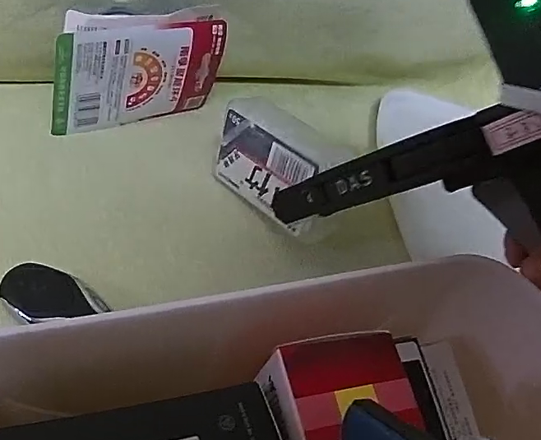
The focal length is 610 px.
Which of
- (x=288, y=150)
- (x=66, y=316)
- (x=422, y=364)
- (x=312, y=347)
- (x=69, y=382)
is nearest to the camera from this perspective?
(x=69, y=382)

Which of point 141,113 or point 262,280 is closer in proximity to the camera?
point 262,280

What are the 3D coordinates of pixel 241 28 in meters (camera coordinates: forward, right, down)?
(0.428, -0.018, -0.138)

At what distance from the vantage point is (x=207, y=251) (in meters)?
0.356

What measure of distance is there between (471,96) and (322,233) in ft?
0.881

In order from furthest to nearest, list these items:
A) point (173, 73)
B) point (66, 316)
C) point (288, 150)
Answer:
point (173, 73) > point (288, 150) > point (66, 316)

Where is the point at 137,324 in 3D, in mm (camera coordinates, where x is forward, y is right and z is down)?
(180, -40, 31)

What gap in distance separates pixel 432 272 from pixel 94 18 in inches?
10.03

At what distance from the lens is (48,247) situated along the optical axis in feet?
1.077

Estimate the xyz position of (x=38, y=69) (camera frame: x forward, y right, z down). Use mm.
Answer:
(406, -161, -110)

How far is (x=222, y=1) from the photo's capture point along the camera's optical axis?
404mm

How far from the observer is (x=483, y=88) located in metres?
0.568

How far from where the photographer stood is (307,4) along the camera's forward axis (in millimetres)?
426

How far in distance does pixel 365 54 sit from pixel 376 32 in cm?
2.5

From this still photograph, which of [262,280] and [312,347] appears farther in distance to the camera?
[262,280]

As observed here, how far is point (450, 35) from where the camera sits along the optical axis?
49.9 cm

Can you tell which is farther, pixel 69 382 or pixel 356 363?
pixel 356 363

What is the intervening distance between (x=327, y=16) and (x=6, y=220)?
271 millimetres

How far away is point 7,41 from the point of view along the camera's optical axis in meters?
0.379

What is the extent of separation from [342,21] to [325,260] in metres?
0.191

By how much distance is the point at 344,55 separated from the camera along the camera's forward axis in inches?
18.98

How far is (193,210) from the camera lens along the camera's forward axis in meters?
0.377

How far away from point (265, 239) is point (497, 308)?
163 millimetres
